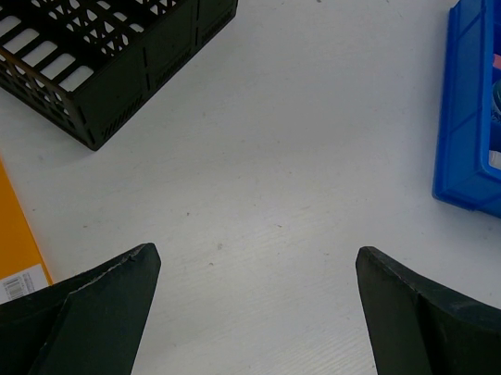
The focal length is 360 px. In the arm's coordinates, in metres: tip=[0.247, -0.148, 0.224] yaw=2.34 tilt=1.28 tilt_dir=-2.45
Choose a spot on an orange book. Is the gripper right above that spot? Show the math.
Orange book: at (13, 271)
Spot straight below the gripper: (208, 313)
Error right in the picture ≈ -0.166 m
Error up in the picture ≈ 0.026 m
Picture right, in the arm's axes = (cos(yaw), sin(yaw)) = (cos(2.34), sin(2.34)) = (-0.696, 0.718)
Picture up, in the arm's axes = (-sin(yaw), cos(yaw)) = (-0.718, -0.696)
Move = error right × picture right + error up × picture up = -0.166 × (-0.696, 0.718) + 0.026 × (-0.718, -0.696) = (0.097, -0.137) m
New position = tip + move = (0.247, -0.148) + (0.097, -0.137) = (0.344, -0.285) m
Length of the move = √(0.097² + (-0.137)²) = 0.168 m
Lined up (within 0.02 m)? 0.168 ≥ 0.02, so no
